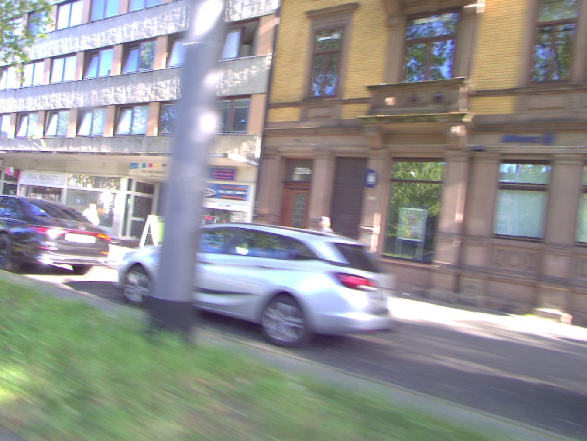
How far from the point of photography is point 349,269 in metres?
5.22

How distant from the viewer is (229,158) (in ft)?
46.2

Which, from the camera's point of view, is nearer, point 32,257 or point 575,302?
point 32,257

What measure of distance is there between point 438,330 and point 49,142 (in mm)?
21695

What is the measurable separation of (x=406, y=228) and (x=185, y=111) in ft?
33.0

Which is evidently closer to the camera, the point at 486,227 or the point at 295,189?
the point at 486,227

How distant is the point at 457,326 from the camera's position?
8.83 metres

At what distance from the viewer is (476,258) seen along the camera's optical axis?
11766 mm

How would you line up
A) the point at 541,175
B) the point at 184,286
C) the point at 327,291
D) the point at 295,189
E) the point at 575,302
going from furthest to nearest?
the point at 295,189 > the point at 541,175 > the point at 575,302 > the point at 327,291 > the point at 184,286

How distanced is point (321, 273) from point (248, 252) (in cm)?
132

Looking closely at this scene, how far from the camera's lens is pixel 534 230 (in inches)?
459

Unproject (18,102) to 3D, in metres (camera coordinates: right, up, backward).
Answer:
(-15.65, 6.45, -23.93)

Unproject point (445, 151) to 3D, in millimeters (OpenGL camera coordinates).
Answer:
(4189, 1827, -12147)

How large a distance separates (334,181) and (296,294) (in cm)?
941

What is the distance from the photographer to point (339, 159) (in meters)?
14.3

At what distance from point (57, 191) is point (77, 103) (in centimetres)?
748

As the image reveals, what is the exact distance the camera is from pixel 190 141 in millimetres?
4335

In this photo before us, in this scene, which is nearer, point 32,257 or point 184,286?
point 184,286

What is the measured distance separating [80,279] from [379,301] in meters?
6.27

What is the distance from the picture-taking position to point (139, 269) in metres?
6.62

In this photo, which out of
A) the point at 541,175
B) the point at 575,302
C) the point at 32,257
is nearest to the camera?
the point at 32,257

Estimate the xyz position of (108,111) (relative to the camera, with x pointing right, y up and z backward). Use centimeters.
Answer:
(-859, 487, -1978)

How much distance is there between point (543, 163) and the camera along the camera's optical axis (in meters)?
11.5
